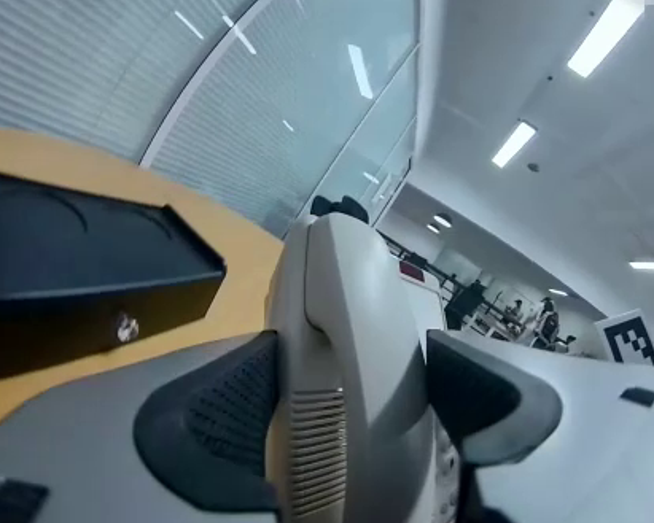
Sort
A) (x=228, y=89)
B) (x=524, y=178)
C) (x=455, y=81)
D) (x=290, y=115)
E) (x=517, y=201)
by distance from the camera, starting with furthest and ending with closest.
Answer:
(x=517, y=201)
(x=524, y=178)
(x=455, y=81)
(x=290, y=115)
(x=228, y=89)

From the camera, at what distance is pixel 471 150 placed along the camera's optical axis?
380.4cm

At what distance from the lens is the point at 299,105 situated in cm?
94.2

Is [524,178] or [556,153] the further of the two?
[524,178]

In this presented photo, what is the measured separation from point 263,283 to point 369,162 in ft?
6.559

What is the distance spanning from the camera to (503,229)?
406.8cm

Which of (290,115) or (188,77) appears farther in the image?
(290,115)

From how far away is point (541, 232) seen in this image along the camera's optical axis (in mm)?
3889

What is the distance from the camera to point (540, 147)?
8.748 ft

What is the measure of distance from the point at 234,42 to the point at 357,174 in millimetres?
1681

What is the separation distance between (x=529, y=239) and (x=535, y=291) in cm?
195.5

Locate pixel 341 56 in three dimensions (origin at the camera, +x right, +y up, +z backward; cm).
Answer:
(4.7, 96.6, -88.8)

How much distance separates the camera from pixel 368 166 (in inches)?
86.77

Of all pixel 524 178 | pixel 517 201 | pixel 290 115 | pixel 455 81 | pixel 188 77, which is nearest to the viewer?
pixel 188 77

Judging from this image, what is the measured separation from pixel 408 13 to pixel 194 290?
5.895 ft

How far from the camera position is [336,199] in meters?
2.060

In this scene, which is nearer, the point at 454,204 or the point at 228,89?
the point at 228,89

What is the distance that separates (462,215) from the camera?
4222mm

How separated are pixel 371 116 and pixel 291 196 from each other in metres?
0.860

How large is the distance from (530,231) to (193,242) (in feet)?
19.097

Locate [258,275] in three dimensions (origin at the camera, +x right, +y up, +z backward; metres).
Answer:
(-0.149, -0.033, -0.527)

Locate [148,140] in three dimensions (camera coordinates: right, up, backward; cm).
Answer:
(-52.3, 32.3, -56.0)

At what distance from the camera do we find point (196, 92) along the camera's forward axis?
56.5 centimetres
